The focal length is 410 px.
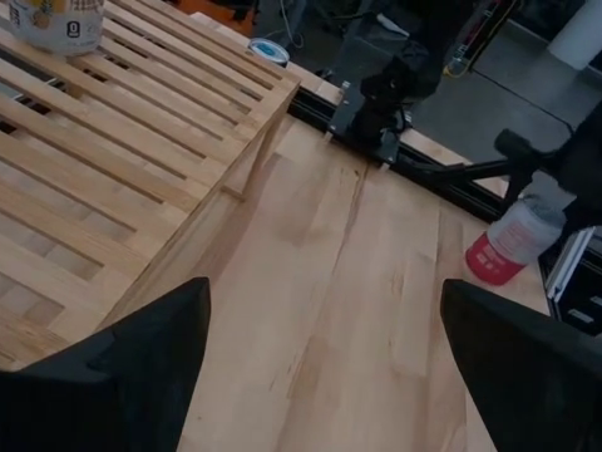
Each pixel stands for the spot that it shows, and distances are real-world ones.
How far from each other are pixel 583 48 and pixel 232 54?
6.801m

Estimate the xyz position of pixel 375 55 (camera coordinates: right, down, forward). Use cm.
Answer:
(58.3, -133.0, 319.1)

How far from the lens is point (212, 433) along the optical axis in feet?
1.031

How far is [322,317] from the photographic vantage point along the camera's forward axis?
0.433 metres

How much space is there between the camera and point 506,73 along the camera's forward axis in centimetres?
472.3

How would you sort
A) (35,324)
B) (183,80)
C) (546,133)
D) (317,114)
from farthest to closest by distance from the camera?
(546,133) > (317,114) > (183,80) > (35,324)

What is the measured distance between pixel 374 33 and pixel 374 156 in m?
2.952

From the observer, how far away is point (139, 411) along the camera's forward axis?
2.59 inches

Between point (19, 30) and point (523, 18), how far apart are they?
272.75 inches

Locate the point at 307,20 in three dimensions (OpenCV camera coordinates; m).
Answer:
(0.055, -1.656, 3.284)

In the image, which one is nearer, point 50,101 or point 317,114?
point 50,101

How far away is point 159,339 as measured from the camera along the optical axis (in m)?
0.072

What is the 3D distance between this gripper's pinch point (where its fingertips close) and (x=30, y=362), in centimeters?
11.9

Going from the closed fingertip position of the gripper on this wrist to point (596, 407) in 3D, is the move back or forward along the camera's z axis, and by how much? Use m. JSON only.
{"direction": "back", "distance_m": 0.049}

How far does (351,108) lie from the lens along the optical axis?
72.6cm

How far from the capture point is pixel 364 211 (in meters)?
0.585

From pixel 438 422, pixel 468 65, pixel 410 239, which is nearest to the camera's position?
pixel 438 422

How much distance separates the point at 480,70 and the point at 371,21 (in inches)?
73.98

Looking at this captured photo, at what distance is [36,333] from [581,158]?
0.511 meters

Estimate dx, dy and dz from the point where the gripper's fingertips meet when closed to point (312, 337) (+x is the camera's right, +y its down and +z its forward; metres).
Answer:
(0.004, 0.092, 0.301)

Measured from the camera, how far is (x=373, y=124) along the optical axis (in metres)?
0.661

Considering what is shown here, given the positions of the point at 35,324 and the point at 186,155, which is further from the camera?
the point at 186,155

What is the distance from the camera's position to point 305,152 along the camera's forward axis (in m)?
0.624

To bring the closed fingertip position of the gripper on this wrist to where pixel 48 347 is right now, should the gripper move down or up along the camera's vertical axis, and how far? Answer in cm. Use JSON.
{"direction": "down", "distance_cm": 2.7}

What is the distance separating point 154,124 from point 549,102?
540.6cm

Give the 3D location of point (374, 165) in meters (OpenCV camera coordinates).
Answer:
(0.122, -0.101, 0.680)
